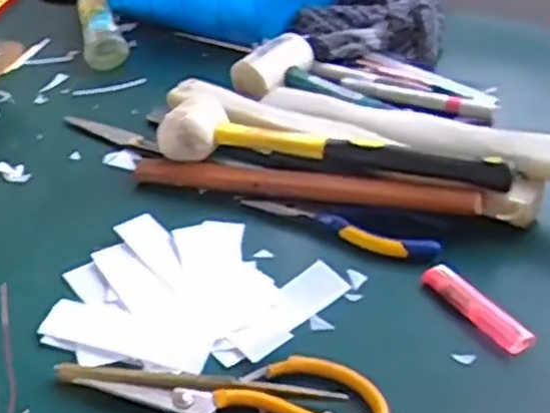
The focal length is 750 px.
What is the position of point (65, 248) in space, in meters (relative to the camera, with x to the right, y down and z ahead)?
(-0.171, 0.035, 0.602)

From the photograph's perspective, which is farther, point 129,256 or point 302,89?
point 302,89

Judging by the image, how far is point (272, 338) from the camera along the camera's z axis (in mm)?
515

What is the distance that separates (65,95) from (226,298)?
1.220 feet

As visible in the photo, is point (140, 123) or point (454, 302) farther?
point (140, 123)

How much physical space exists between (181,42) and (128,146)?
0.769 feet

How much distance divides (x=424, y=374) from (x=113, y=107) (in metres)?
0.43

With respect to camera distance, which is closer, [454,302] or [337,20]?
[454,302]

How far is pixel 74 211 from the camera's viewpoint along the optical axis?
642mm

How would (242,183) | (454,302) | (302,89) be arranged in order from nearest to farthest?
(454,302) → (242,183) → (302,89)

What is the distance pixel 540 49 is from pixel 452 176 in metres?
0.39

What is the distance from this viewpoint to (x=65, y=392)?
0.48m

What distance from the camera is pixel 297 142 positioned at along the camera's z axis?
0.63 m

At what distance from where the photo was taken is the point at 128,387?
0.48 m

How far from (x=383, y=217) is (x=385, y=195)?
0.056 ft

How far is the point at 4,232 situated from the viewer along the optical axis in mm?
621

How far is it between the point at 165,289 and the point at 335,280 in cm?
12.3

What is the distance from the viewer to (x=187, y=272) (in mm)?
573

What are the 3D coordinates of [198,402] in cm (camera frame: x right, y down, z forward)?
(-4.8, 12.0, 47.1)

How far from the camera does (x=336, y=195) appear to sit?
62.7 cm

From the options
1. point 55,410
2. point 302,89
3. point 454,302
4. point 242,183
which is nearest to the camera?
point 55,410

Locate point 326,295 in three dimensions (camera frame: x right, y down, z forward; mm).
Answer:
(34, 62, 553)

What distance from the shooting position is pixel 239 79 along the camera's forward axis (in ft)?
2.47
